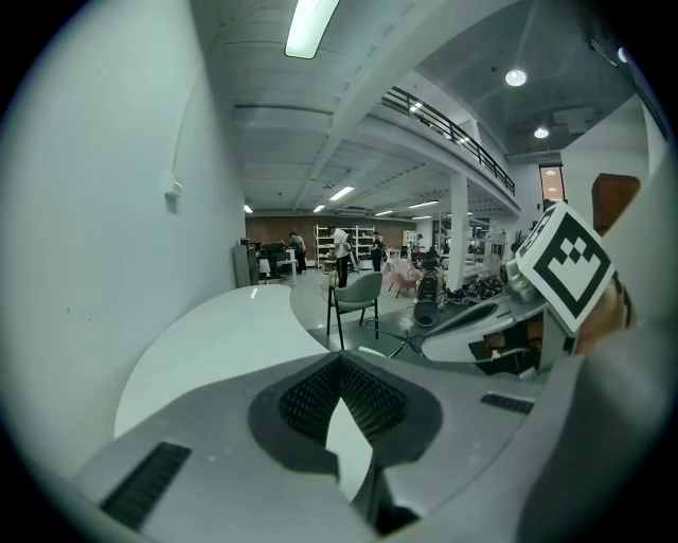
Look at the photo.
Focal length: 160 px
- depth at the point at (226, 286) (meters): 1.244
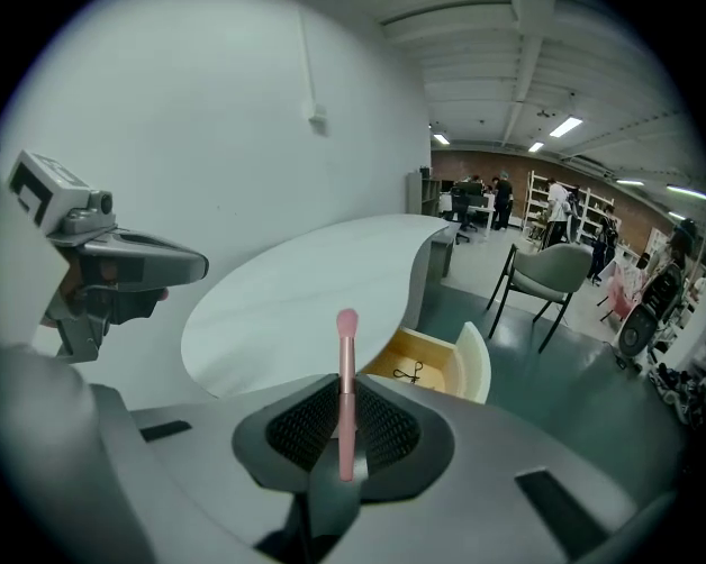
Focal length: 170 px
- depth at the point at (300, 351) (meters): 0.230
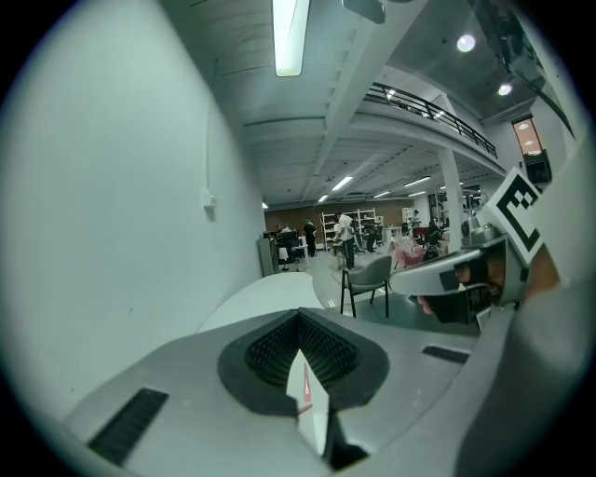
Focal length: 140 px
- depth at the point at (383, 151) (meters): 2.552
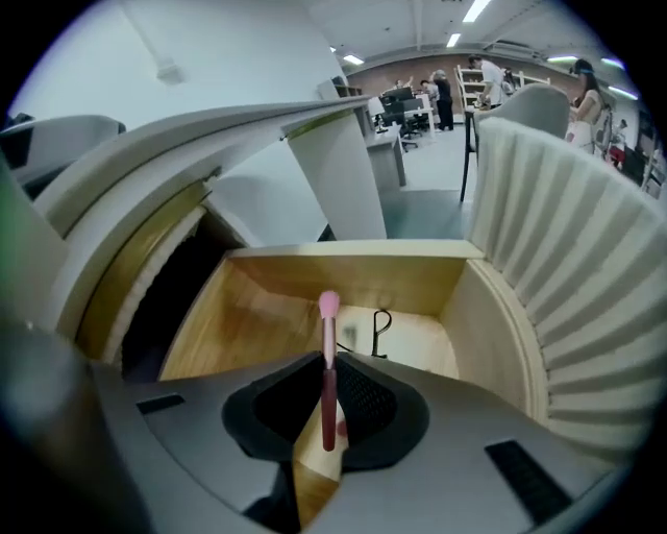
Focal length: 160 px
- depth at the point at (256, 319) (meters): 0.234
